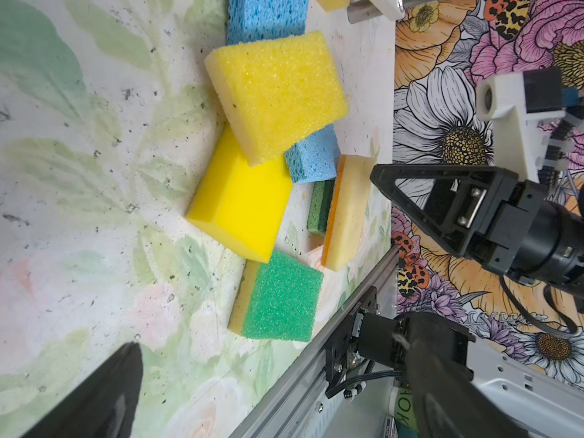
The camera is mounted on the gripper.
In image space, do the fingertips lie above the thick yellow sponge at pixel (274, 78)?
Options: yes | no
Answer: no
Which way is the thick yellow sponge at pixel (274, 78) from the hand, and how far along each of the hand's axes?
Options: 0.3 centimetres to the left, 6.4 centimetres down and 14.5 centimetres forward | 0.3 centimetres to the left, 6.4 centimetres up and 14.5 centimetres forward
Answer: 0.3 centimetres to the left, 6.4 centimetres up and 14.5 centimetres forward
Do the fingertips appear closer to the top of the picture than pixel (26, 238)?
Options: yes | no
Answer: no
